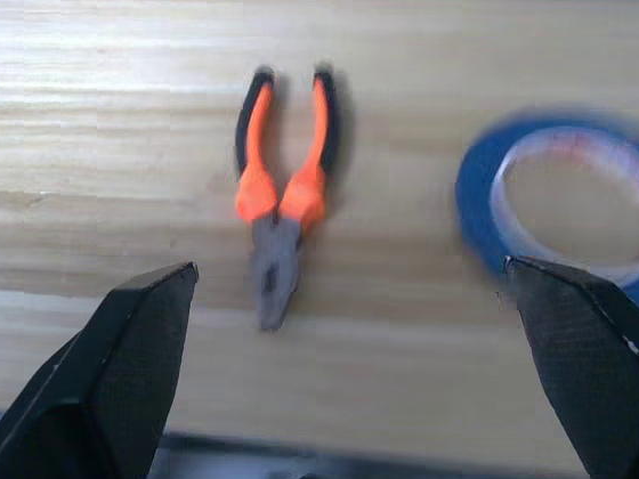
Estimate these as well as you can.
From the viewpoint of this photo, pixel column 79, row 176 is 0.25 metres away.
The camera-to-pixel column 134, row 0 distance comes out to 0.31 metres.
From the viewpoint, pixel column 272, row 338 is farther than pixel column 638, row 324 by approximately 0.13 metres.
